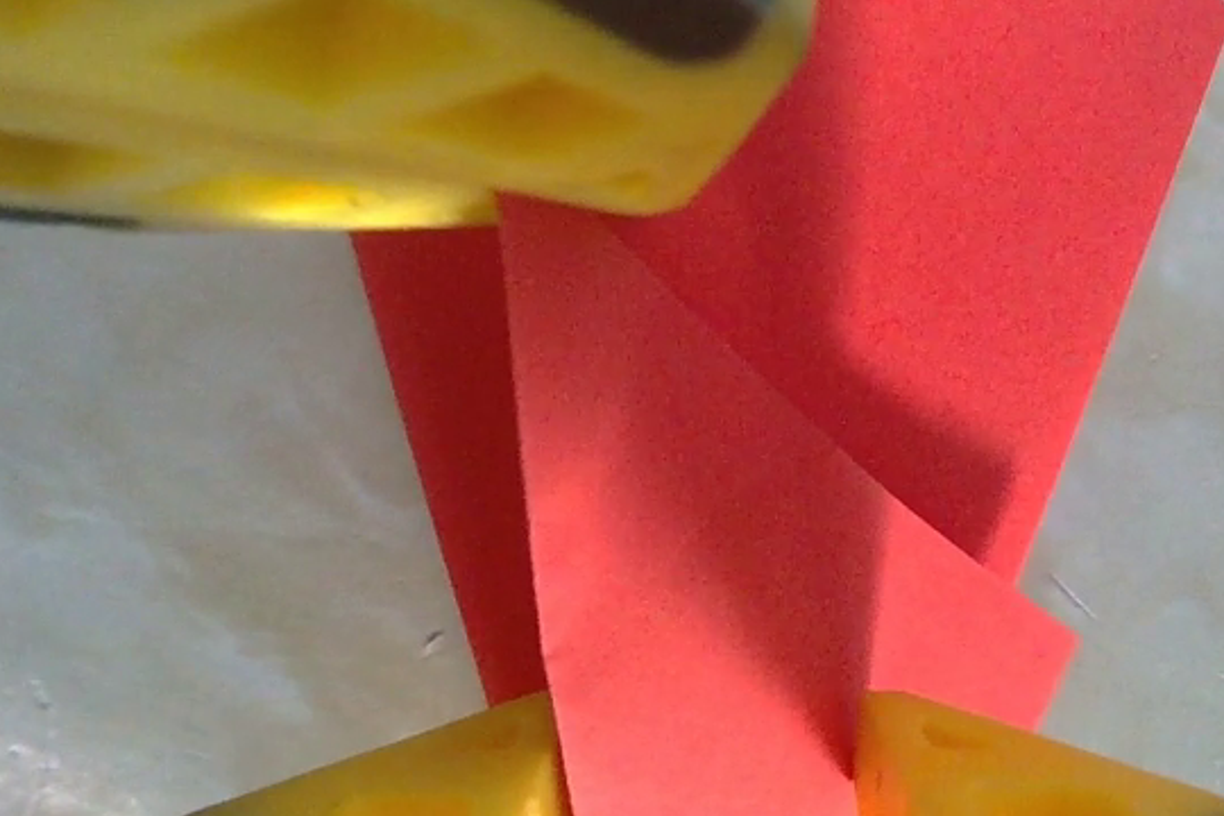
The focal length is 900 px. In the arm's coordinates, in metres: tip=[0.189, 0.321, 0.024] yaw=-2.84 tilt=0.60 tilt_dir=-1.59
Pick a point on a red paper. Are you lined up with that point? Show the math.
Red paper: pixel (712, 717)
Where the gripper would land if lowered straight down: (727, 736)
Error right in the image: about -0.002 m
Error up in the image: about 0.003 m
Image right, in the arm's axes = (cos(yaw), sin(yaw)) = (cos(-2.84), sin(-2.84)) = (-0.955, -0.297)
Image up, in the arm's axes = (-sin(yaw), cos(yaw)) = (0.297, -0.955)
Move = error right * image right + error up * image up = -0.002 * (-0.955, -0.297) + 0.003 * (0.297, -0.955) = (0.003, -0.002) m
New position = tip + move = (0.189, 0.321) + (0.003, -0.002) = (0.192, 0.319) m
Length of the move = sqrt(0.003^2 + (-0.002)^2) = 0.004 m
Lined up (within 0.02 m)? 0.004 < 0.02, so yes
